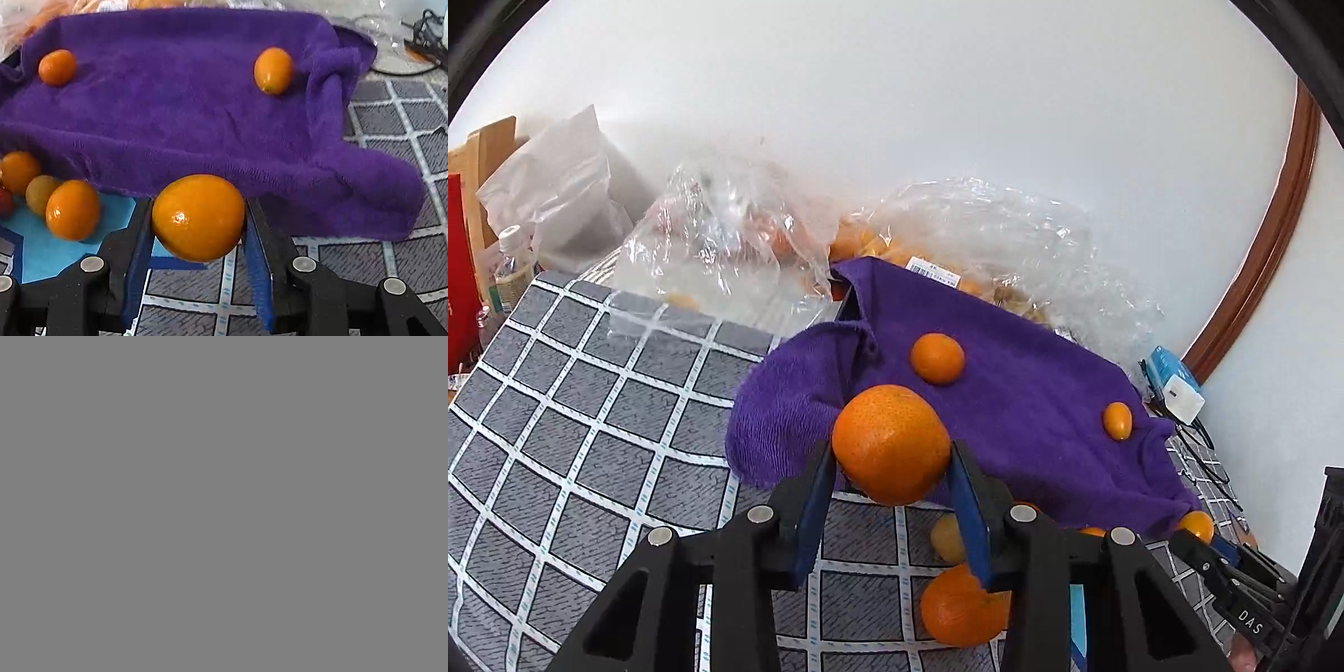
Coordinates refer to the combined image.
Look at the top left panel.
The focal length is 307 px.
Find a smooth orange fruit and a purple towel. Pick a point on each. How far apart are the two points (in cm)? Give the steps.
Smooth orange fruit: at (198, 217), depth ~ 9.6 cm
Purple towel: at (182, 109), depth ~ 23.4 cm
Offset across the image ~ 4.5 cm
Depth offset = 23.4 - 9.6 = 13.8 cm
Straight-line distance = sqrt(offset across the image**2 + depth offset**2) = sqrt(4.5**2 + 13.8**2) = 14.5 cm
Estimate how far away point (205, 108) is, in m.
0.231
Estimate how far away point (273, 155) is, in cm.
18.6
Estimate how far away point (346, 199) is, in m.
0.134
